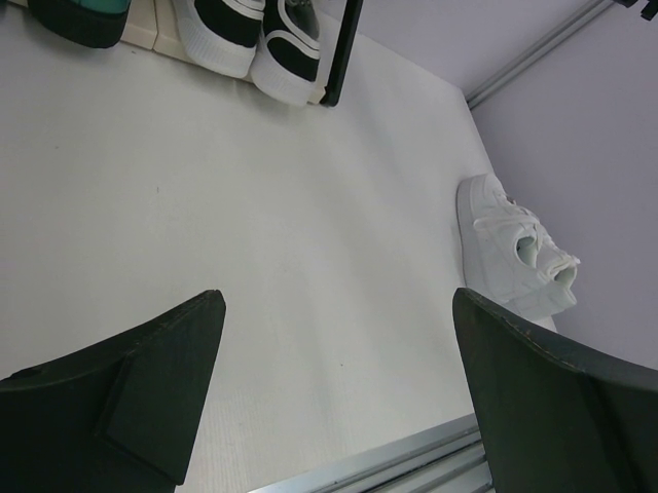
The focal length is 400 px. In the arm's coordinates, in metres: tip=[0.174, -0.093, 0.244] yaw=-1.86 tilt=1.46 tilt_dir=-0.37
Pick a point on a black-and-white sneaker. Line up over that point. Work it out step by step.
Black-and-white sneaker: at (284, 67)
Spot straight below the gripper: (155, 399)
Gap right in the image ≈ 0.030 m
Gap up in the image ≈ 0.344 m
Image right, in the arm's axes = (cos(yaw), sin(yaw)) = (cos(-1.86), sin(-1.86)) = (-0.285, -0.958)
Image up, in the arm's axes = (-sin(yaw), cos(yaw)) = (0.958, -0.285)
Move = gap right × image right + gap up × image up = 0.030 × (-0.285, -0.958) + 0.344 × (0.958, -0.285) = (0.321, -0.127) m
New position = tip + move = (0.174, -0.093) + (0.321, -0.127) = (0.495, -0.220) m
Length of the move = √(0.321² + (-0.127)²) = 0.345 m
Lined up already (within 0.02 m)? 0.345 ≥ 0.02, so no
